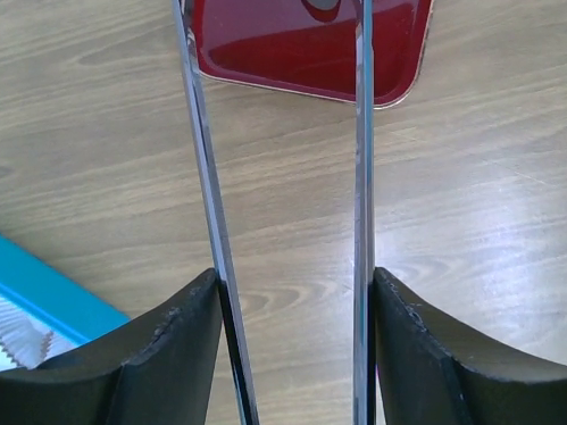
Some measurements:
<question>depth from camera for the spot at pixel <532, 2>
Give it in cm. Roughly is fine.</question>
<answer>30 cm.</answer>
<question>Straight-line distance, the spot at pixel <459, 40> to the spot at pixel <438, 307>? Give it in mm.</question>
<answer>196 mm.</answer>
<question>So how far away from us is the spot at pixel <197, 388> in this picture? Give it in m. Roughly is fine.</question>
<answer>0.11 m.</answer>
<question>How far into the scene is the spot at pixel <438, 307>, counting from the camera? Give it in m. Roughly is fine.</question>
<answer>0.34 m.</answer>
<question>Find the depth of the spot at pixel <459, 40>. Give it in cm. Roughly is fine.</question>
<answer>31 cm.</answer>
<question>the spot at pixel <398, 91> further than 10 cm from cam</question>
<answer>Yes.</answer>
